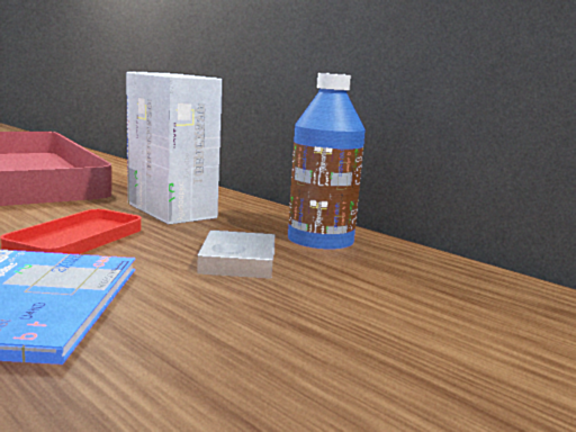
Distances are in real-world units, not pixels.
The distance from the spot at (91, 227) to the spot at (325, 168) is 9.2 inches.
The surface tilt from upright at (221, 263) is 0°.
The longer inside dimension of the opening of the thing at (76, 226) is 4.7 inches.
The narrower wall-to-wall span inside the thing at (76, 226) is 2.3 inches.
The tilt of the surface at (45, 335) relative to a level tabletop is 0°.
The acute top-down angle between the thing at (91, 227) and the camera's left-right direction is 67°.
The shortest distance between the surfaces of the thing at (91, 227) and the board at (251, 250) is 3.2 inches.
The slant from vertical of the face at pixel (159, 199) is 0°.
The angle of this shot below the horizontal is 15°.
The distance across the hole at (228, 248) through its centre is 1.1 inches.
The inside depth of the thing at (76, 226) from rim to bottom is 0.4 inches.
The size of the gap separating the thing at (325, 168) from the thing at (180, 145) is 3.5 inches.
